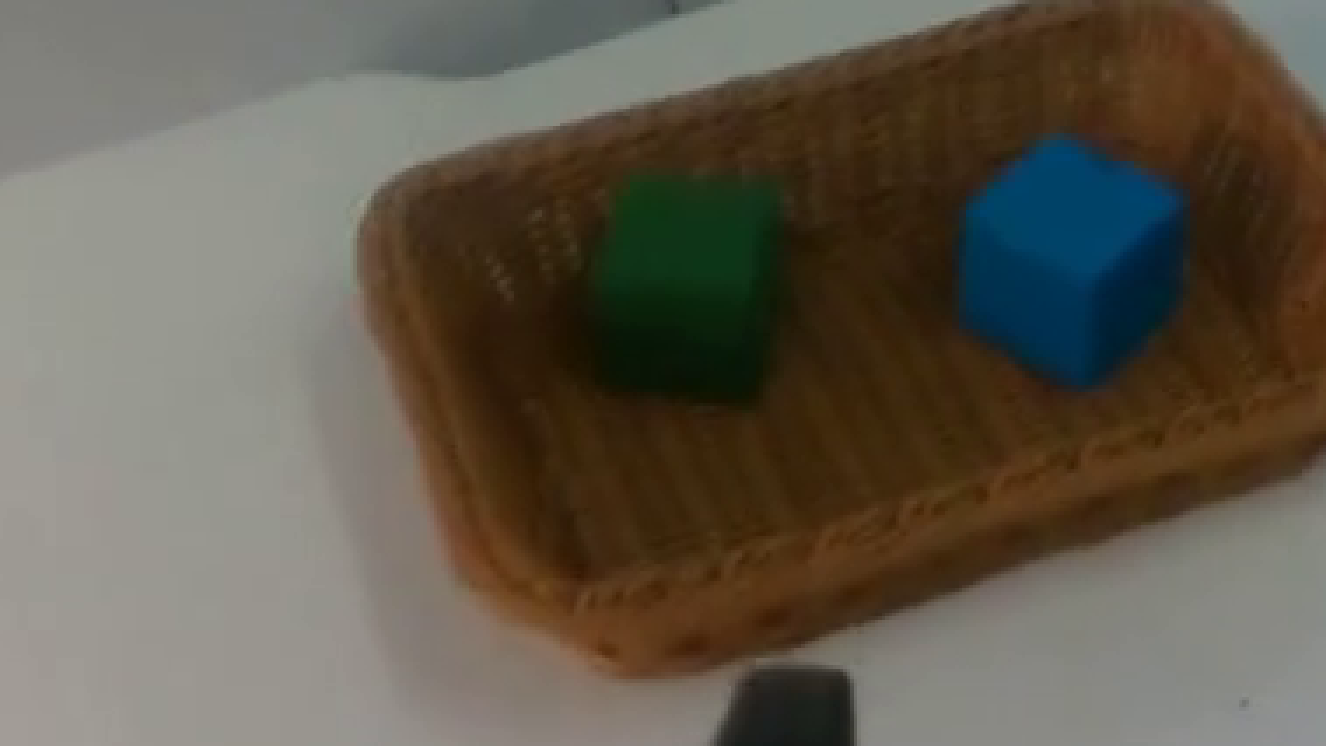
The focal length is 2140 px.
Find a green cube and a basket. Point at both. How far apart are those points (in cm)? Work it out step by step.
Green cube: at (690, 281), depth ≈ 61.9 cm
Basket: at (876, 551), depth ≈ 54.3 cm
Difference in the image plane ≈ 8.5 cm
Depth difference = 61.9 - 54.3 = 7.6 cm
Total distance = sqrt(difference in the image plane^2 + depth difference^2) = sqrt(8.5^2 + 7.6^2) = 11.4 cm
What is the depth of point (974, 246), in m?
0.644
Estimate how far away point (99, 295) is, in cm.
71.4
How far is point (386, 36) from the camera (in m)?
0.799
